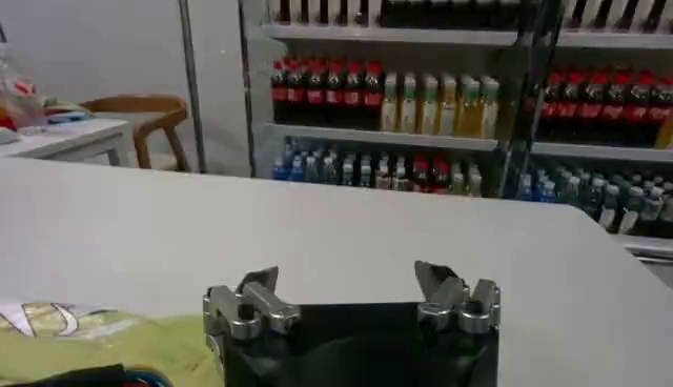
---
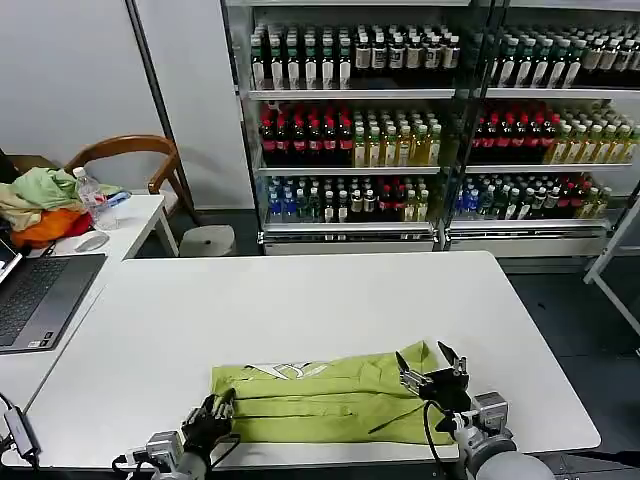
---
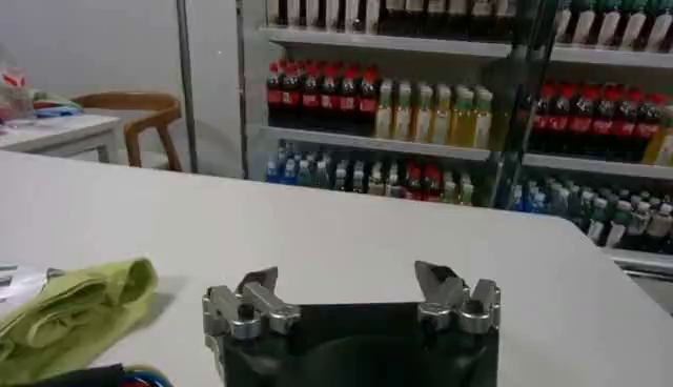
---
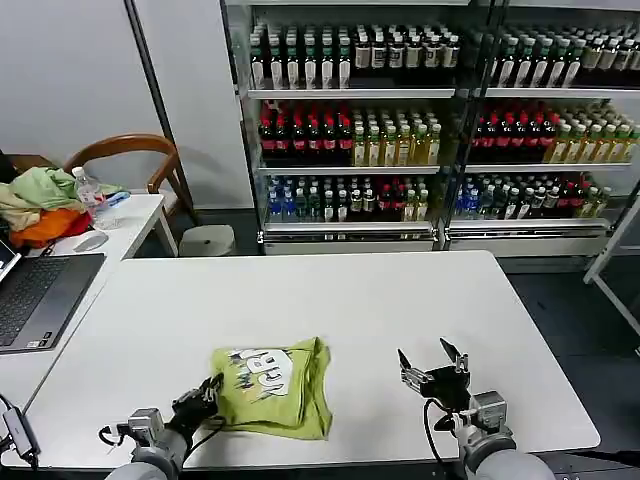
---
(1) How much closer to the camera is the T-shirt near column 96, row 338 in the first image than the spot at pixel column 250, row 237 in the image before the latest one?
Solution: 167 millimetres
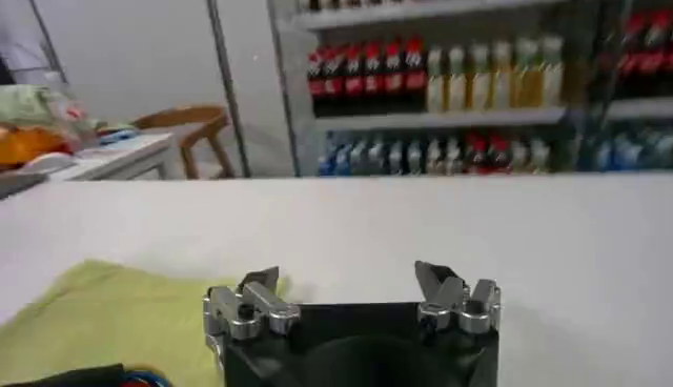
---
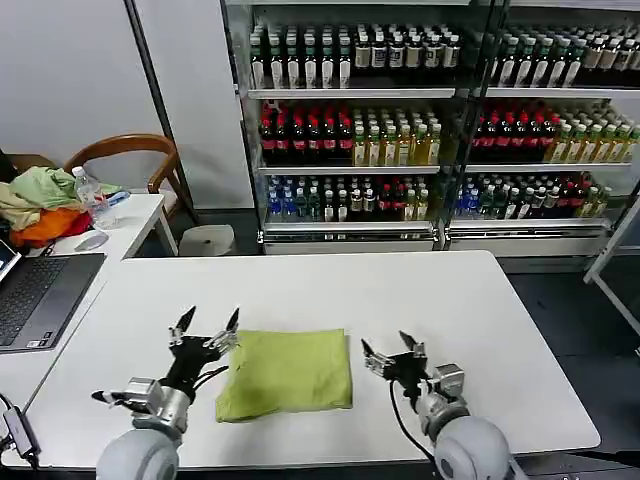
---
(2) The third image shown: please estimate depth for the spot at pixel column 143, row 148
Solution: ~2142 millimetres
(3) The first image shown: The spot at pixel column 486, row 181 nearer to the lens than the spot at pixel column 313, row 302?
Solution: nope
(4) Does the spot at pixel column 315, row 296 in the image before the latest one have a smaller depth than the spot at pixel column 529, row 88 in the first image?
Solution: yep
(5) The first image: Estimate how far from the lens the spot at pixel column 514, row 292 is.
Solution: ~389 millimetres
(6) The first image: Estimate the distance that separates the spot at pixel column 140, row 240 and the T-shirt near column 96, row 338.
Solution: ~178 millimetres
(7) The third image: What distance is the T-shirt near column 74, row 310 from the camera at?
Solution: ~309 millimetres
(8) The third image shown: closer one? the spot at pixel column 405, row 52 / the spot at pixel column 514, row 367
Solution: the spot at pixel column 514, row 367
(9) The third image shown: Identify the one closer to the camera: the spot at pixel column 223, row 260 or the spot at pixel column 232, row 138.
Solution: the spot at pixel column 223, row 260
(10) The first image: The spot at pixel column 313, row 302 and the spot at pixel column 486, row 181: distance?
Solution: ~1191 millimetres
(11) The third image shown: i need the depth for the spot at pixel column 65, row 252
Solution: ~420 millimetres
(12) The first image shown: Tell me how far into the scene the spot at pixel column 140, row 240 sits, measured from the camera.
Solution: ~469 millimetres
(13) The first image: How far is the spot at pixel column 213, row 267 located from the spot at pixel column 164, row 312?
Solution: ~82 millimetres
